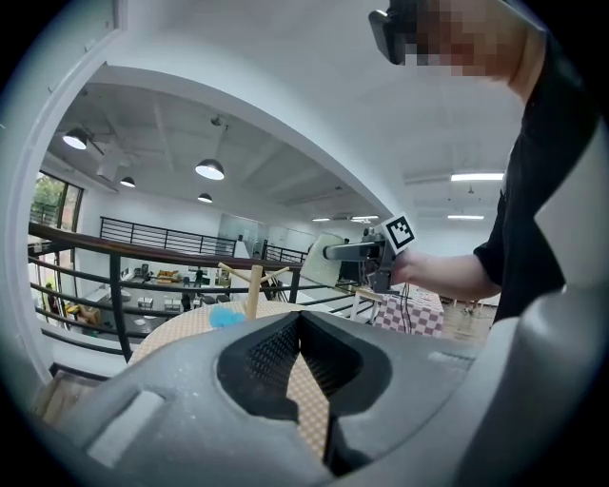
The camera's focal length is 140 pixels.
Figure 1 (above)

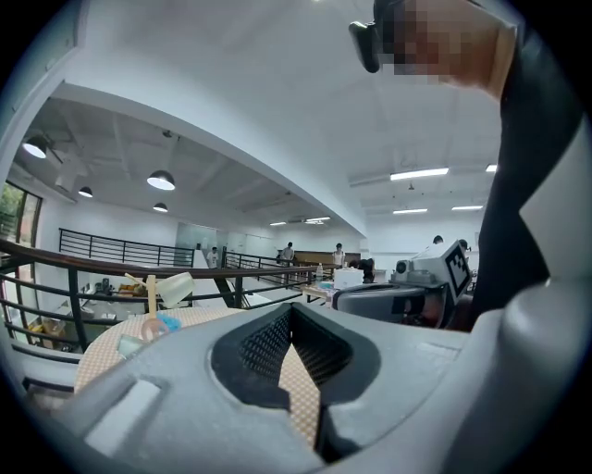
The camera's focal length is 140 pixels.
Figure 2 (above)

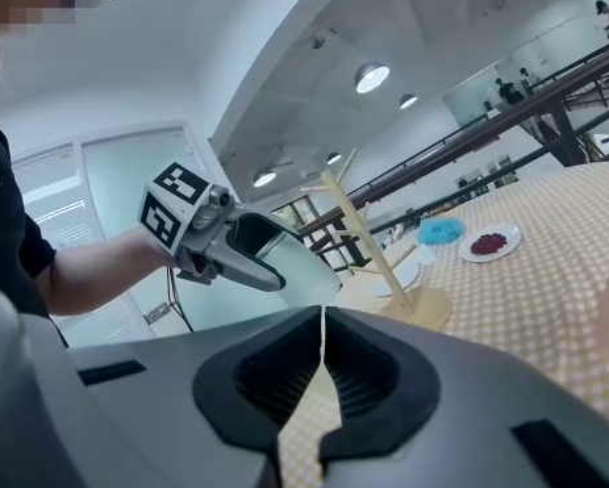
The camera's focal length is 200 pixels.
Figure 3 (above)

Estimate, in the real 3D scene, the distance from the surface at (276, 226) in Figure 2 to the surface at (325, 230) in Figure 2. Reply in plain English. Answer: 9.2 feet or so.
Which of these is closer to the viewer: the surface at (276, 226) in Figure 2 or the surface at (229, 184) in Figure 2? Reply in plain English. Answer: It's the surface at (229, 184) in Figure 2.
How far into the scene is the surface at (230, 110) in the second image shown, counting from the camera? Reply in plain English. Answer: Roughly 3.7 feet from the viewpoint.
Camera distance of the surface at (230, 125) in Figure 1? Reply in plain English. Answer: Its depth is about 8.4 feet.
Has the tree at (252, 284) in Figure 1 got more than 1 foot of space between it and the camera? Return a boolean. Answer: false
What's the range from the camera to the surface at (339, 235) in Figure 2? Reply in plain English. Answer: The surface at (339, 235) in Figure 2 sits about 20.5 feet away.
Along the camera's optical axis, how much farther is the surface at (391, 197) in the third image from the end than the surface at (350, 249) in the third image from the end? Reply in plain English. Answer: It's 8.3 feet deeper.
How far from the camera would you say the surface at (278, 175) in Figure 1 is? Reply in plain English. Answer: Its depth is about 16.3 feet.
